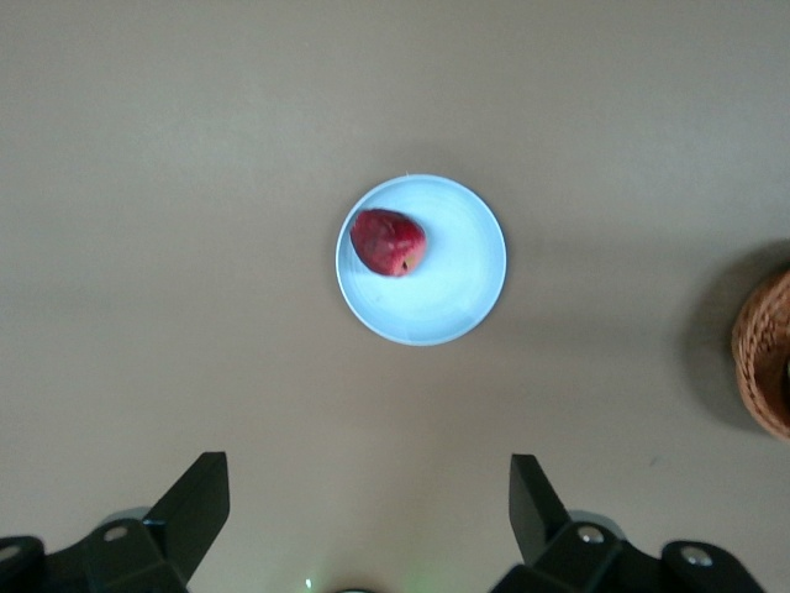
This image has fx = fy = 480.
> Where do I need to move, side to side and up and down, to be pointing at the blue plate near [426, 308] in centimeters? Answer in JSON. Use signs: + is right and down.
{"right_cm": 4.3, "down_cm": -1.7}
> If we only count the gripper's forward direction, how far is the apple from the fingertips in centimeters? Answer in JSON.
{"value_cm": 34.9}
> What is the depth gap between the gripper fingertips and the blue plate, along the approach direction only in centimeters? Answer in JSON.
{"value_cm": 42.7}
